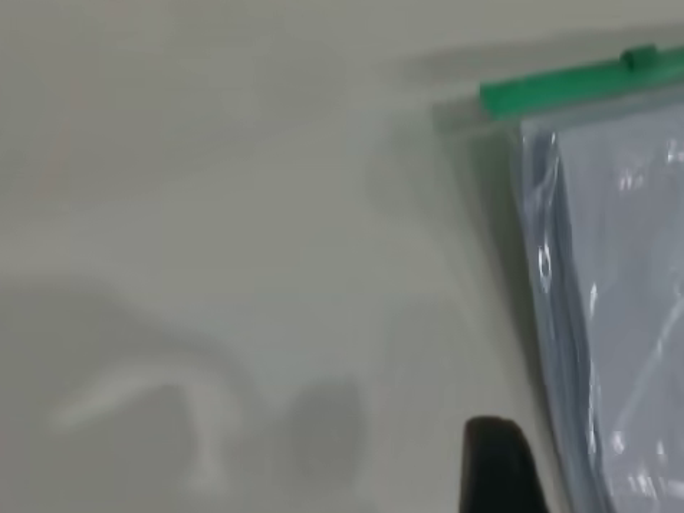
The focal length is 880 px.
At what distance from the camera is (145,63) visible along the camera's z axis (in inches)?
9.77

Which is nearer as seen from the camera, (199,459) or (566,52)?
(199,459)

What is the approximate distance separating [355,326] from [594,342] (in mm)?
76

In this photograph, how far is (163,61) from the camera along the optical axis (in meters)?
0.25

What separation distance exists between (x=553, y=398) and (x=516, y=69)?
10.9 cm

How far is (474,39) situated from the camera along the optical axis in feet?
0.96

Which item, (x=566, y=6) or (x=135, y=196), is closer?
(x=135, y=196)

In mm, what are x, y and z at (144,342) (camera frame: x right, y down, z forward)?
(-52, 23, 235)

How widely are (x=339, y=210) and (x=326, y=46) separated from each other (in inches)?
2.00

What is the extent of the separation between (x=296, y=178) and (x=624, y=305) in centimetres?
11.1

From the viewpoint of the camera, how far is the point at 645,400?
279 mm

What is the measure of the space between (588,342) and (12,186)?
17.3 centimetres

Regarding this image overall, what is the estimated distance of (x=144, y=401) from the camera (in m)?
0.23

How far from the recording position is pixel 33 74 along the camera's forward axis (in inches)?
9.30

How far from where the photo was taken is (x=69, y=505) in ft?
0.72

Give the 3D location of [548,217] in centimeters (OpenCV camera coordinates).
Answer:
(6.2, -1.2, 26.7)

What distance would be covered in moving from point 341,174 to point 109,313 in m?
0.08

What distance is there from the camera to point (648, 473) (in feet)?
0.91

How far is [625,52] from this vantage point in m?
0.30

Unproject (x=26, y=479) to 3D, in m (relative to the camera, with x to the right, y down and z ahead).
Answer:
(-0.077, 0.055, 0.218)
